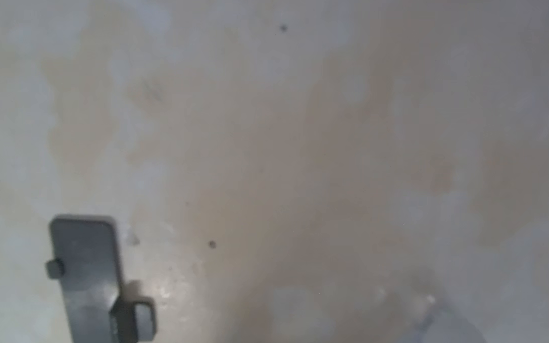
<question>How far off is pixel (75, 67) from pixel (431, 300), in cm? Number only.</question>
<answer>9.9</answer>
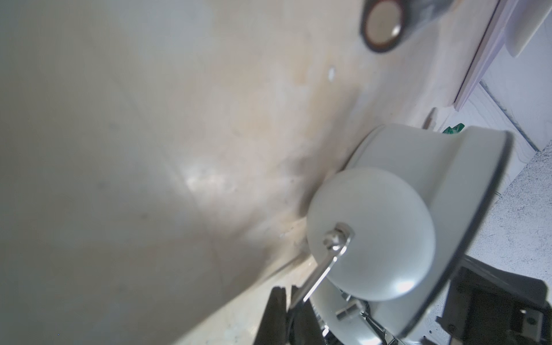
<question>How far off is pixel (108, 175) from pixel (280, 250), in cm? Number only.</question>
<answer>8.2</answer>
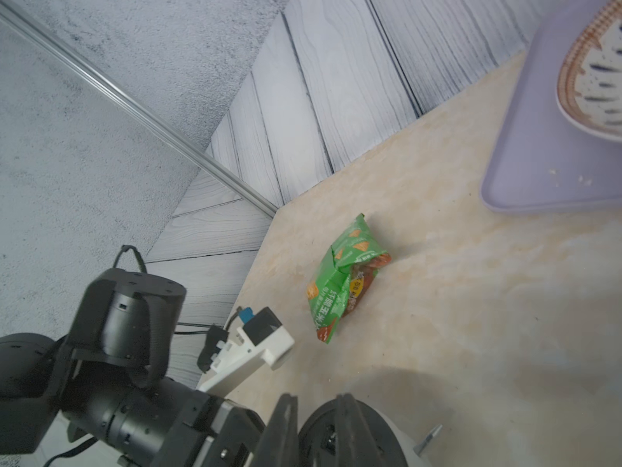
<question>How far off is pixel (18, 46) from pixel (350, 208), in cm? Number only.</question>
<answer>75.7</answer>
